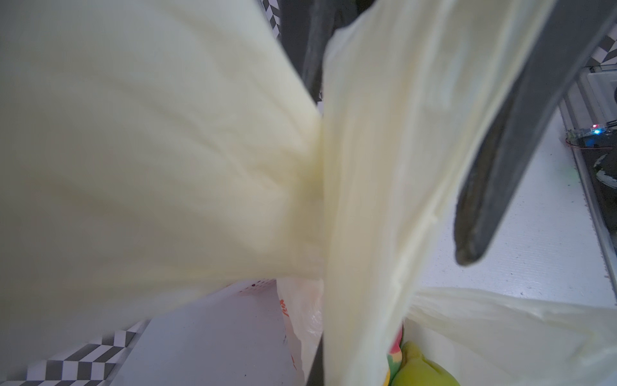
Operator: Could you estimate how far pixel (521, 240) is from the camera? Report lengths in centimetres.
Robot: 33.6
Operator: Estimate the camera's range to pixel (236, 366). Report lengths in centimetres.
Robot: 34.2
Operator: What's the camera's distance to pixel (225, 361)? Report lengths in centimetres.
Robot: 35.1
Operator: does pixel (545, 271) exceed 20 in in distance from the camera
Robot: Nope.
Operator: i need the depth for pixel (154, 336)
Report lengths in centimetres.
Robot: 40.7
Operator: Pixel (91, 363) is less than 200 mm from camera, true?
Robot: Nope.
